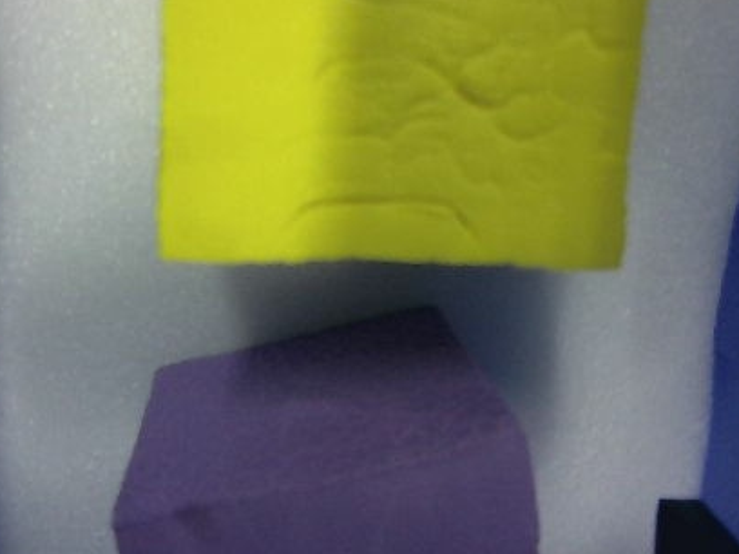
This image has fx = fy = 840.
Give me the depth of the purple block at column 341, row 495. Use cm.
12.1 cm
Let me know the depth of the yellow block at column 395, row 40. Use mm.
98 mm
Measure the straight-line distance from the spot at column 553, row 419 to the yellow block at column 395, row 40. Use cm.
10.8 cm
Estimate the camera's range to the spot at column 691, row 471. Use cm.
18.8 cm
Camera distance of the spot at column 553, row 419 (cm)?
18.1 cm
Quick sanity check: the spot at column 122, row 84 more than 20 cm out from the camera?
No
